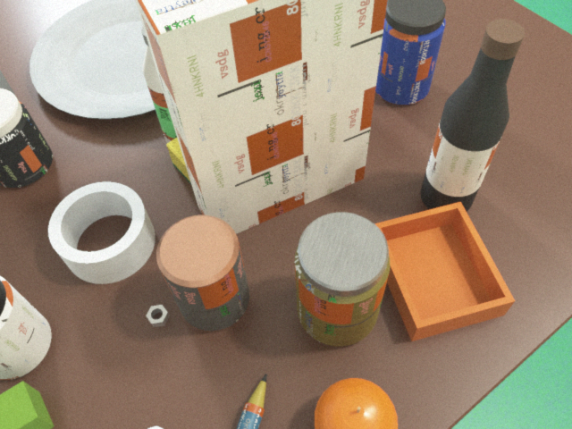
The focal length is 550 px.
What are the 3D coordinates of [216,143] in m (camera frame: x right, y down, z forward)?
(-0.062, -0.063, 0.493)

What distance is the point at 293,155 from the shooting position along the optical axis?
0.56 meters

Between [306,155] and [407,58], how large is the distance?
0.19 m

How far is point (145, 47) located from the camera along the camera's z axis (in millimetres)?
798

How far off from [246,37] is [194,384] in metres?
0.33

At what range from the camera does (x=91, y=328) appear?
1.867 ft

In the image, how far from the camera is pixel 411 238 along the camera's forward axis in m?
0.61

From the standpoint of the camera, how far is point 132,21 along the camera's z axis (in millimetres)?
831

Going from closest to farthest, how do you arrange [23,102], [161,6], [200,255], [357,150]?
[161,6]
[200,255]
[357,150]
[23,102]

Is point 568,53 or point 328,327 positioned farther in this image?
point 568,53

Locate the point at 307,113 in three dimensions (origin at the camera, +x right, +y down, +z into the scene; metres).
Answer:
(0.020, -0.094, 0.519)

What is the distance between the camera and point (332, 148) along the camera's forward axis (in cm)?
58.1

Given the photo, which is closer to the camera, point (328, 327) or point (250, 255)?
point (328, 327)

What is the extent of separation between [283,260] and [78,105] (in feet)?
1.16

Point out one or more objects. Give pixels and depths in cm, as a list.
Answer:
- nut [157,310]: 57.2 cm
- jar [3,137]: 60.5 cm
- can [205,272]: 47.6 cm
- bottle [473,121]: 50.5 cm

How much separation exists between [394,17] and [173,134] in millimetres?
291

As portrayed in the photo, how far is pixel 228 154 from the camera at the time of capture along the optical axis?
20.15 inches

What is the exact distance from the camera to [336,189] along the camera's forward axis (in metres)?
0.65
